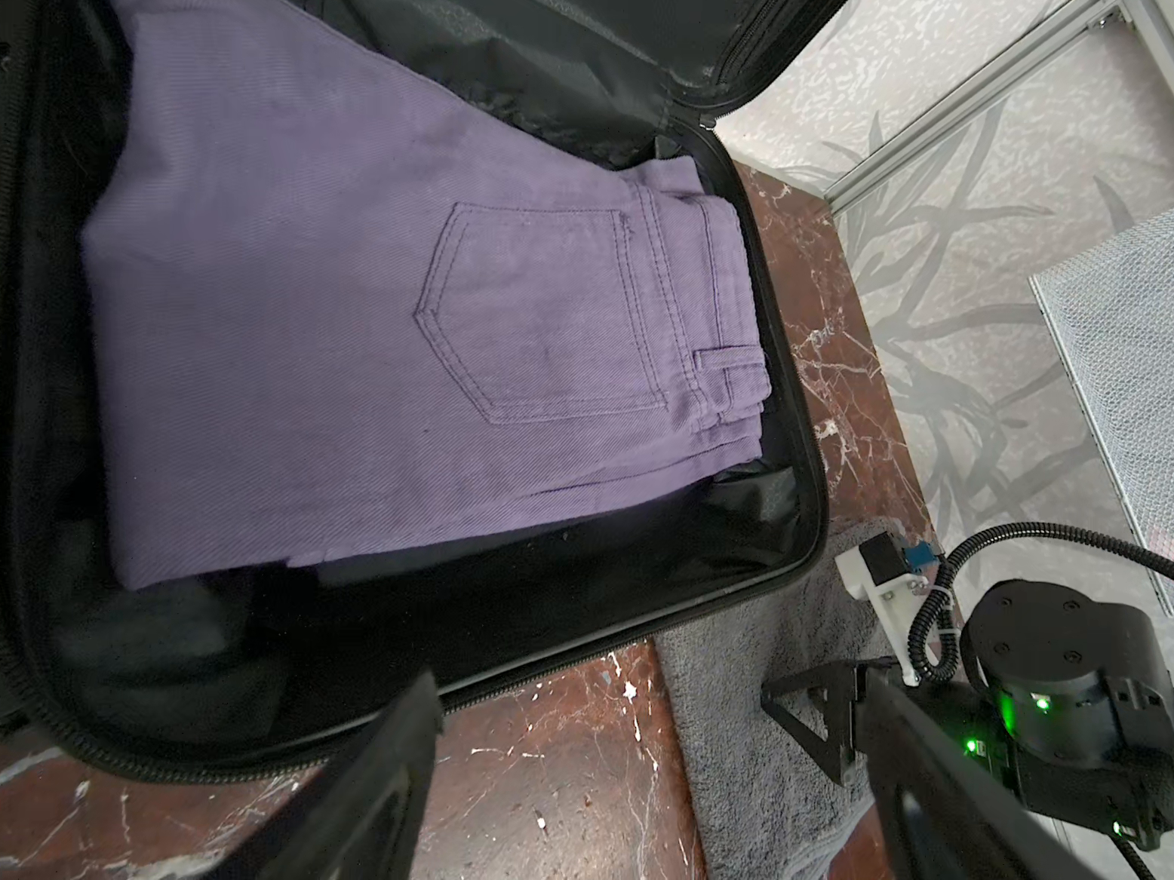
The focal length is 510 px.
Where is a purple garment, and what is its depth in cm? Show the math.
Position in the image: (428, 331)
Endpoints: (89, 284), (737, 222)
Apparent size = sqrt((737 - 89)^2 + (284 - 222)^2) = 651 px
True size ≈ 33.3 cm
Distance from the camera = focal length * true size / apparent size = 510 * 33.3 / 651 = 26.1 cm
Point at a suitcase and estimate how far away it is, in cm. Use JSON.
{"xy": [610, 64], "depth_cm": 33.7}
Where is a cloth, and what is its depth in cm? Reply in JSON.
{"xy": [776, 815], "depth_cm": 37.1}
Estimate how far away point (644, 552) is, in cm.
35.9
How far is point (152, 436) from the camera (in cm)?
16.6
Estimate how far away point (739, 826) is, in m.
0.352
